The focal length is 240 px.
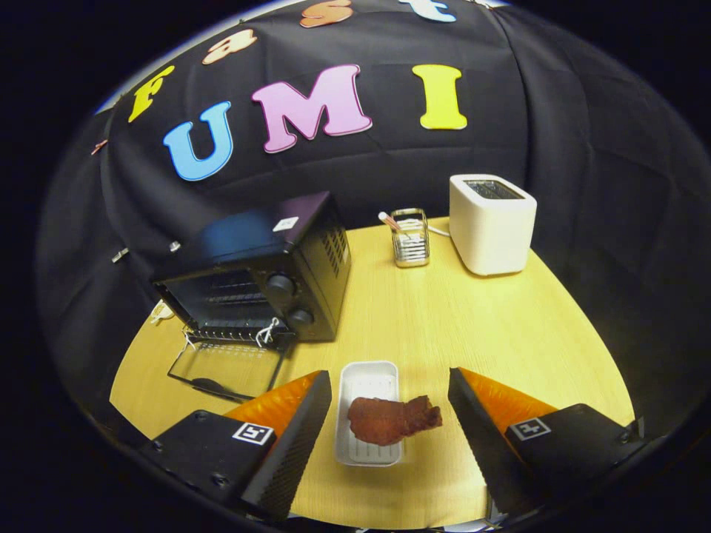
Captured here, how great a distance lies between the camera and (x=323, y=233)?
0.372 metres

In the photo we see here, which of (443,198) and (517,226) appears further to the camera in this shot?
(443,198)

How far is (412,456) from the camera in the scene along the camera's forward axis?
0.580 ft

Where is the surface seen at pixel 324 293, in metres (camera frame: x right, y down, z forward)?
(-0.045, 0.043, 0.339)

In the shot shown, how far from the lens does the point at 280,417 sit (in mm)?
84

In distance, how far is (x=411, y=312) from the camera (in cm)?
37.6

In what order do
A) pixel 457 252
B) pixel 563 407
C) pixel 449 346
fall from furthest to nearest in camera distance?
pixel 457 252 > pixel 449 346 > pixel 563 407

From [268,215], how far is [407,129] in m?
0.542

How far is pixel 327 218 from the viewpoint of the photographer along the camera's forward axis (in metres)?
0.403

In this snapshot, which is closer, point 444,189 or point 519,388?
point 519,388

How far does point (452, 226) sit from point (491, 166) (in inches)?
17.17

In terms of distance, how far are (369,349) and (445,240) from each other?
34.3 cm

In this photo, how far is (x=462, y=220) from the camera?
0.399 metres

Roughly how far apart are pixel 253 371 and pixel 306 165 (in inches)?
26.17

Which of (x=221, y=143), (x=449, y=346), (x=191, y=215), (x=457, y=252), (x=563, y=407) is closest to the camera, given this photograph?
(x=563, y=407)

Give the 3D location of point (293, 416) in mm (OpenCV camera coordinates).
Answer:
(-30, 75, 86)

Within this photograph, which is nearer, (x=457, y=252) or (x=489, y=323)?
(x=489, y=323)

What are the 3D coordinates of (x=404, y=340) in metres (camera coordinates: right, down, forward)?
(0.069, 0.122, 0.330)

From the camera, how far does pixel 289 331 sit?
36.0 centimetres

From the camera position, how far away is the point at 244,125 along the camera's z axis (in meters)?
0.603

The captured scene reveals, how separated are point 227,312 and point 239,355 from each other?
121 millimetres

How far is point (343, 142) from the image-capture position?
2.148 ft

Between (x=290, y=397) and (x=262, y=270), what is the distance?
0.685 feet
